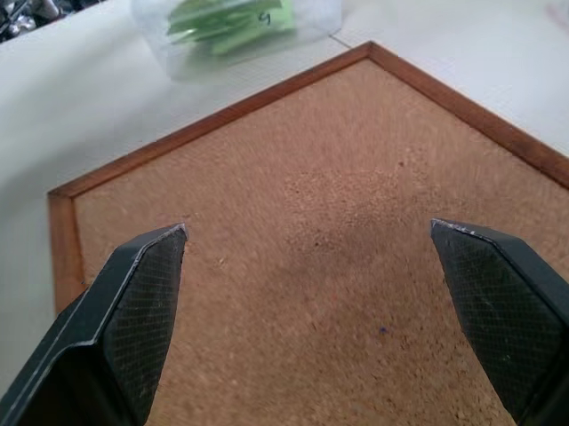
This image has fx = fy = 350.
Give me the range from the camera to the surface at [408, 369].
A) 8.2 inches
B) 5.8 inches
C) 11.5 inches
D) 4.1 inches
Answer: B
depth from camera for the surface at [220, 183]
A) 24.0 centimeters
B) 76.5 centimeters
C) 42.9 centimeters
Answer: A
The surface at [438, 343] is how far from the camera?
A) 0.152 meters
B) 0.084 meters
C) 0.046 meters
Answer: A
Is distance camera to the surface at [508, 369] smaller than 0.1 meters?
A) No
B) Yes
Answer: B
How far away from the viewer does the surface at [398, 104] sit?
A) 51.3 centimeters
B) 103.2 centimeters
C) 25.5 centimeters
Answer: C
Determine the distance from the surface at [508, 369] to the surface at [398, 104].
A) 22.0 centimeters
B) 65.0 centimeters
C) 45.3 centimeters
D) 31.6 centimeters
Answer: A
